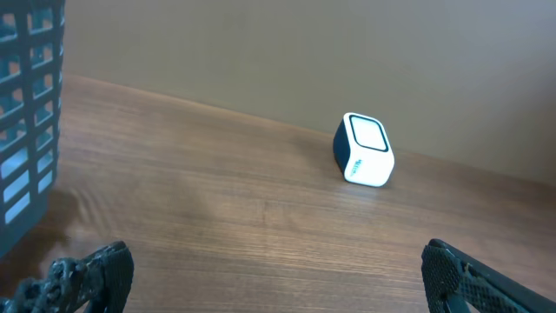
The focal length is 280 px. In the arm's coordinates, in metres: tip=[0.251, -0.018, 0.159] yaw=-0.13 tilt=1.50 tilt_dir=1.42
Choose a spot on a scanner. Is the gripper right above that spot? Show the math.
Scanner: pixel (365, 151)
Spot straight below the gripper: below the image
Gap right in the image: about 0.189 m
Gap up in the image: about 0.361 m
Image right, in the arm's axes = (cos(yaw), sin(yaw)) = (cos(-0.13), sin(-0.13)) = (0.992, -0.130)
Image up, in the arm's axes = (-sin(yaw), cos(yaw)) = (0.130, 0.992)
Move = gap right * image right + gap up * image up = 0.189 * (0.992, -0.130) + 0.361 * (0.130, 0.992) = (0.234, 0.334) m
Target = tip + move = (0.251, -0.018) + (0.234, 0.334) = (0.485, 0.316) m
Distance to move = sqrt(0.234^2 + 0.334^2) = 0.408 m
Lined up (within 0.02 m)? 0.408 >= 0.02, so no
